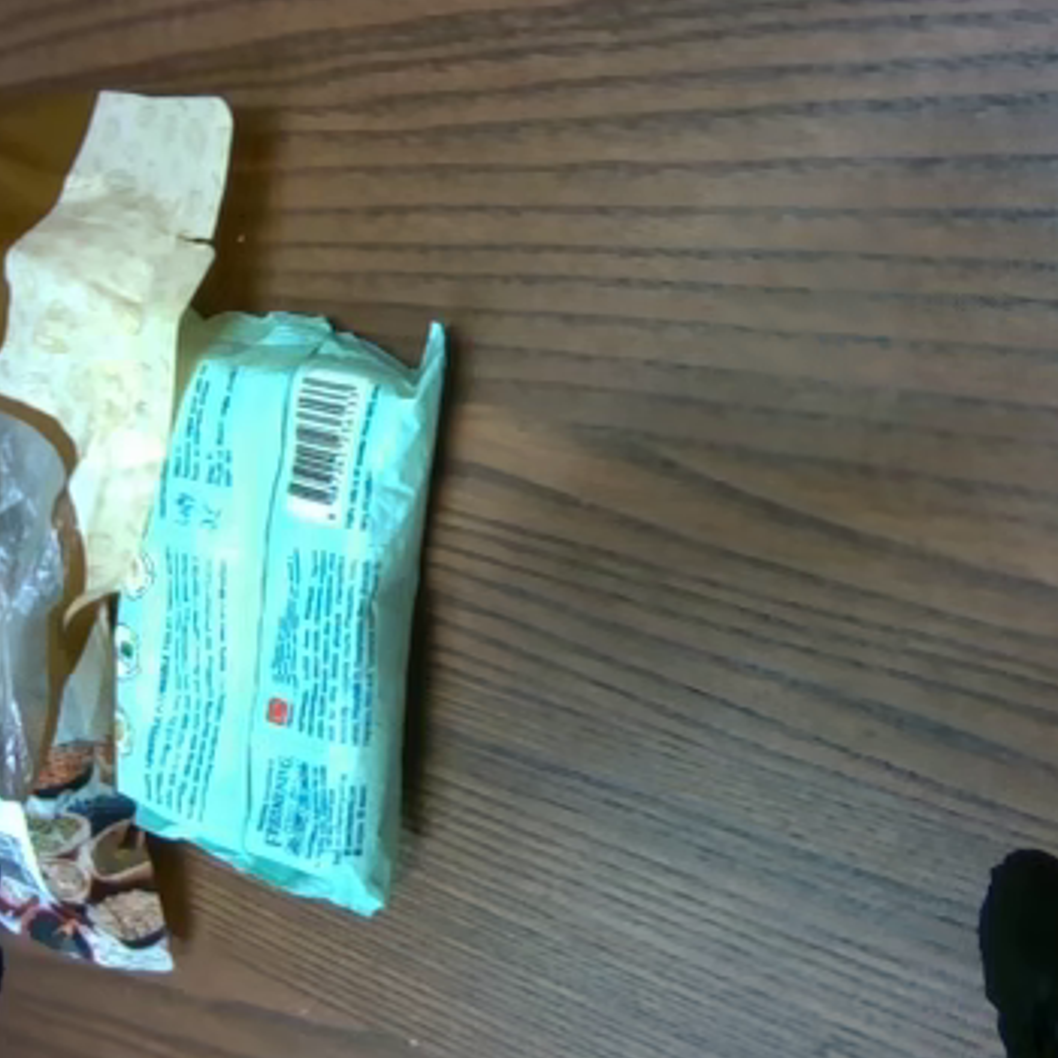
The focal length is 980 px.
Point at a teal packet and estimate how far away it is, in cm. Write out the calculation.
Position in the image: (270, 584)
Edge pixels: (243, 868), (298, 315)
Apparent size = √((298 - 243)² + (868 - 315)²) = 556 px
Physical size ≈ 12.2 cm
Distance = focal length × physical size / apparent size = 980 × 12.2 / 556 = 21.5 cm
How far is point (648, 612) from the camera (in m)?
0.196
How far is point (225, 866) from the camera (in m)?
0.258
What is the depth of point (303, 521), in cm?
19.5
